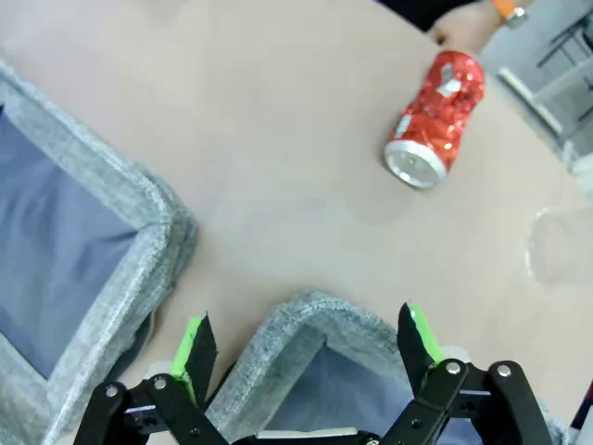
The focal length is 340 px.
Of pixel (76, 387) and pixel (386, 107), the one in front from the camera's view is pixel (76, 387).
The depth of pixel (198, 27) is 263 mm.
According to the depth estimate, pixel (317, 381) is 231 mm from the camera.
